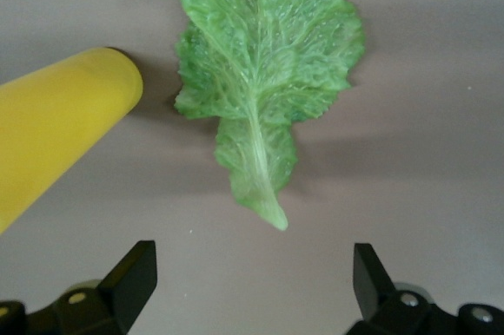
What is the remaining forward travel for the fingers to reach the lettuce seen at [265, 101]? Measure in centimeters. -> 6.3 cm
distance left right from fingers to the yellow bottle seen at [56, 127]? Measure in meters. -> left by 0.088 m
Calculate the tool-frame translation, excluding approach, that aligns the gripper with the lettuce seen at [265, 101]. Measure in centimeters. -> right by 0.2 cm; up by 7.0 cm
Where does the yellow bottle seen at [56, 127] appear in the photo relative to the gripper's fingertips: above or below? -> above
